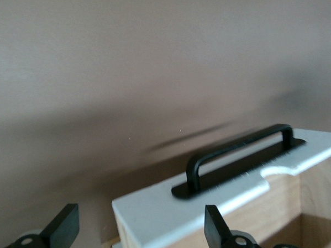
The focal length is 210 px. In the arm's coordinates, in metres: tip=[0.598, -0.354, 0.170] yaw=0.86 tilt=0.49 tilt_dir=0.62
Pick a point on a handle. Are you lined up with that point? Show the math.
Handle: at (237, 155)
Spot straight below the gripper: (94, 150)
Error right in the picture ≈ 0.159 m
Error up in the picture ≈ -0.001 m
Picture right, in the arm's axes = (cos(yaw), sin(yaw)) = (cos(0.86), sin(0.86)) = (0.652, 0.758)
Picture up, in the arm's axes = (-sin(yaw), cos(yaw)) = (-0.758, 0.652)
Move = error right × picture right + error up × picture up = 0.159 × (0.652, 0.758) + (-0.001) × (-0.758, 0.652) = (0.104, 0.120) m
Target = tip + move = (0.598, -0.354) + (0.104, 0.120) = (0.702, -0.234) m
Distance to move = √(0.104² + 0.120²) = 0.159 m
Lined up (within 0.02 m)? 0.159 ≥ 0.02, so no
